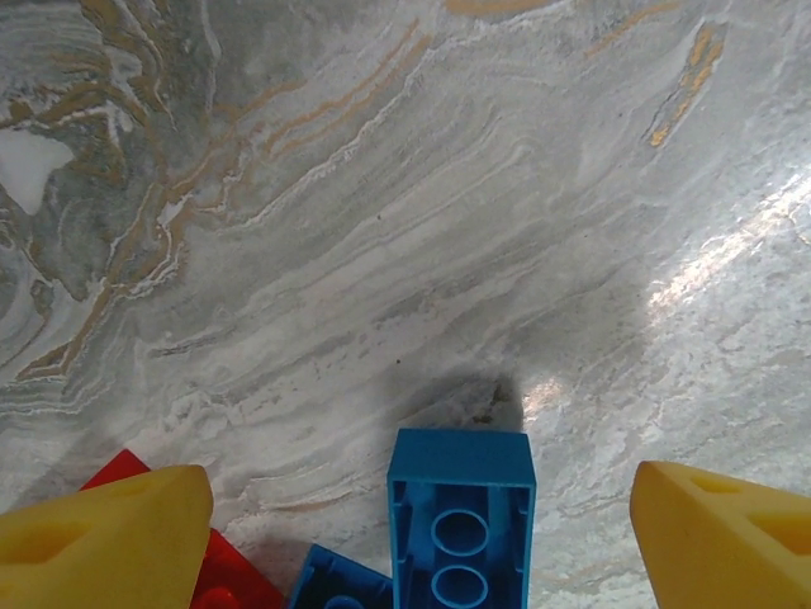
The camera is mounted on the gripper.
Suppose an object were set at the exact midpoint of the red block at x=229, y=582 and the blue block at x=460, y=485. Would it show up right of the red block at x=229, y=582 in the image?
yes

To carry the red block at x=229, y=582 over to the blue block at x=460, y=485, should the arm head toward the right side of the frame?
yes

